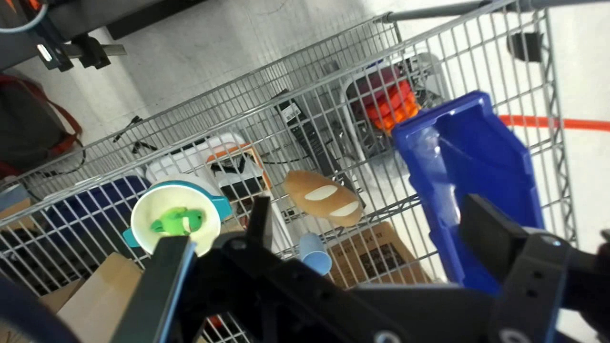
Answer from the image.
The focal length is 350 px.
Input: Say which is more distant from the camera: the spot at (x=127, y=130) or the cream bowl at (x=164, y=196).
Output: The spot at (x=127, y=130).
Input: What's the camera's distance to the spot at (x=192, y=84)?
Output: 115.4 centimeters.
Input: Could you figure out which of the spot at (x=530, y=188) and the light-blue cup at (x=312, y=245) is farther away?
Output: The light-blue cup at (x=312, y=245).
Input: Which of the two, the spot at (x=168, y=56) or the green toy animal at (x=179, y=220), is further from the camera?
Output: The spot at (x=168, y=56).
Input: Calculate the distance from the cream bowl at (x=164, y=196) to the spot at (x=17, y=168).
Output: 90.6 centimeters.
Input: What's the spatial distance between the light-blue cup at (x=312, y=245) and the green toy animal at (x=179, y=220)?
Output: 20.7 centimeters.
